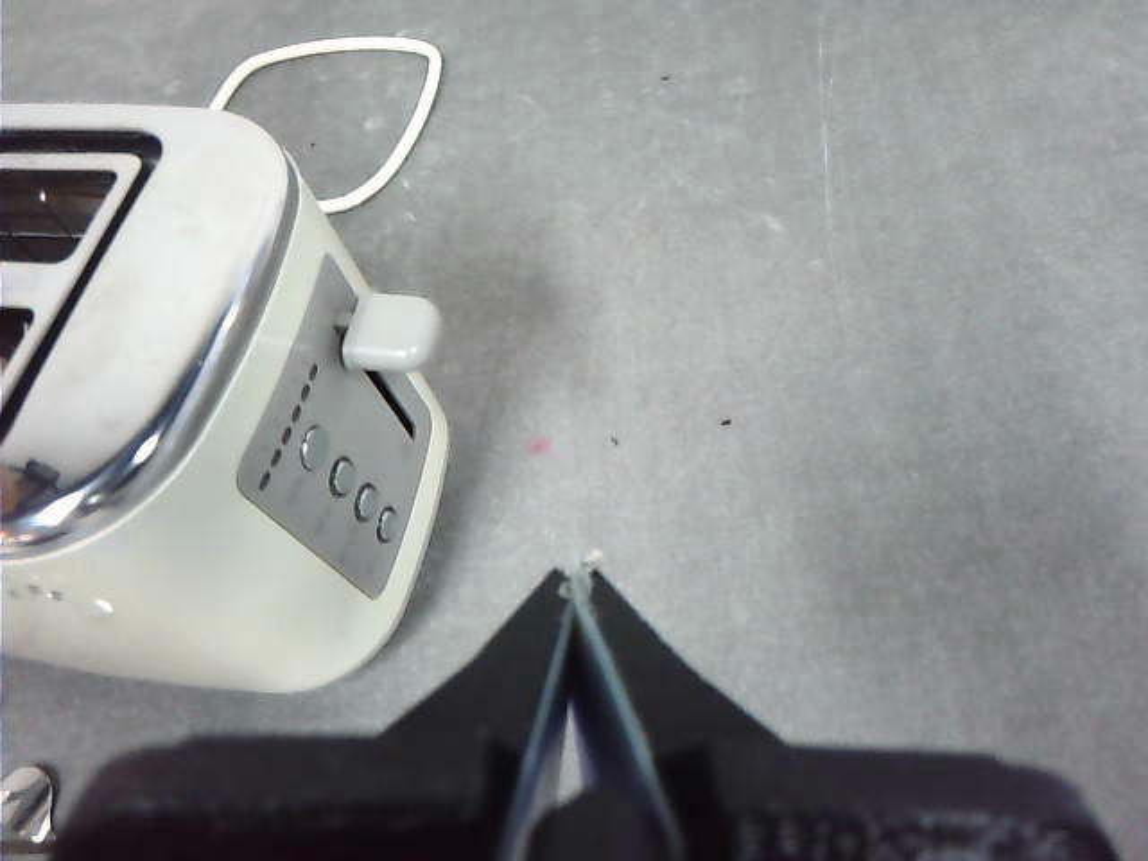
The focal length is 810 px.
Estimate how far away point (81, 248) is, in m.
0.230
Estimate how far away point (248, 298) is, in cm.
21.9
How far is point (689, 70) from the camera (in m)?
0.493
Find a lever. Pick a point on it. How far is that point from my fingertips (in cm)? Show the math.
Where the fingertips would meet: pixel (587, 584), depth ≈ 13.4 cm
Lever: pixel (391, 332), depth ≈ 26.0 cm
Ahead = object depth - fingertip depth = 26.0 - 13.4 = 12.6 cm
Right of the fingertips ≈ -6.3 cm
Down from the fingertips ≈ -5.7 cm
Distance = √(ahead² + right² + down²) = √(12.6² + (-6.3)² + (-5.7)²) = 15.2 cm
